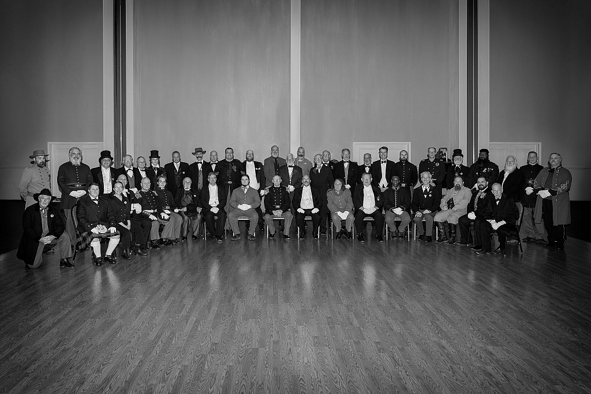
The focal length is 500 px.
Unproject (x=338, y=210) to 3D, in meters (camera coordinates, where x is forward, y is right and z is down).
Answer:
(8.75, 0.76, 0.23)

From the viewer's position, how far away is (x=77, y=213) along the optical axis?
624 cm

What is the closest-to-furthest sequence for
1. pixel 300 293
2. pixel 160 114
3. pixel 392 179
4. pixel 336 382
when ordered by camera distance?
pixel 336 382 → pixel 300 293 → pixel 392 179 → pixel 160 114

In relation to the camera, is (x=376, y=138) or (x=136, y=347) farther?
(x=376, y=138)

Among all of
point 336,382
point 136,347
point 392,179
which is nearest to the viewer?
point 336,382

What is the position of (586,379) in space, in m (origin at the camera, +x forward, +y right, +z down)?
(2.79, 1.64, 1.03)

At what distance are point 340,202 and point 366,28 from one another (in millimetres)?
5175

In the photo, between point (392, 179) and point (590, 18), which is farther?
point (590, 18)

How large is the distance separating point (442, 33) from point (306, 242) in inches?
268

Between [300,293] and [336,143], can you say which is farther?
[336,143]

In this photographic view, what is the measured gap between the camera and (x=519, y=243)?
6.95 m

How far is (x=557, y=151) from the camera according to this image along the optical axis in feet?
42.1

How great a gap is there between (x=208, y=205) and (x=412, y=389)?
642 cm

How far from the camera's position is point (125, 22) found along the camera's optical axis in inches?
456

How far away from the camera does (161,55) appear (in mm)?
11773

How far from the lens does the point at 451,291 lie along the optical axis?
480cm

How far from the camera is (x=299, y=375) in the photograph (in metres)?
2.86

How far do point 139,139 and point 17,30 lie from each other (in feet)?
16.4

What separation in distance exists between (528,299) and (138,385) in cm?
350

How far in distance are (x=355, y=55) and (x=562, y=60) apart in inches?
213

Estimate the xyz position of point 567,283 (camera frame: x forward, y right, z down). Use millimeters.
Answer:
(5105, 2805, 892)

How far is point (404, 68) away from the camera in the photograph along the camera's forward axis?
465 inches

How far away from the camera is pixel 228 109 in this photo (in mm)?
11836
